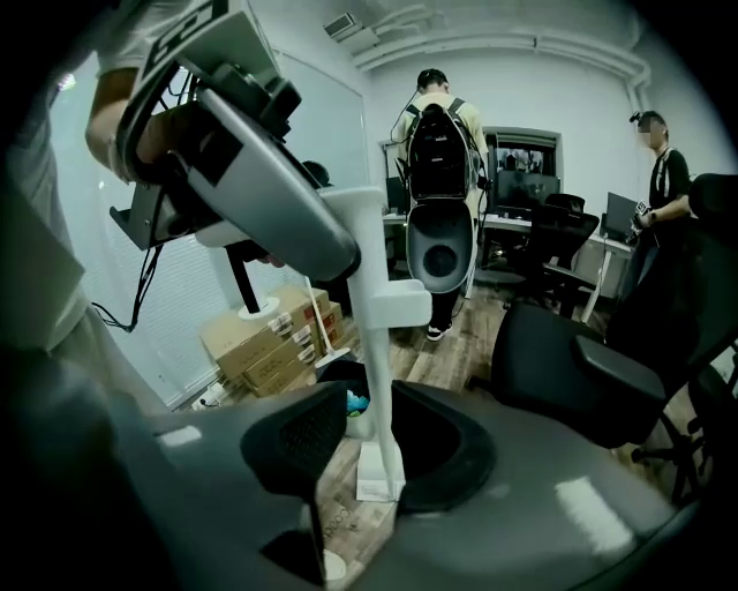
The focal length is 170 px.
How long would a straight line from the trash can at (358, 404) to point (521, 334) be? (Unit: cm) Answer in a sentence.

The straight-line distance between the trash can at (358, 404) and point (521, 334) is 69.6 cm.

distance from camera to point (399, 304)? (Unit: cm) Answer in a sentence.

Point (399, 304) has a depth from the camera of 8.9 cm.

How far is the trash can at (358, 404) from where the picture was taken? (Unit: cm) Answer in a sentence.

The z-distance from the camera to the trash can at (358, 404) is 70.3 cm.

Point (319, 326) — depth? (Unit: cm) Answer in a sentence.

Point (319, 326) lies at roughly 99.3 cm from the camera.

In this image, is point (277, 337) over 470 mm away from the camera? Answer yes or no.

yes

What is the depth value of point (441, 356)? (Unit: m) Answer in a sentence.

The camera sees point (441, 356) at a depth of 1.005 m.

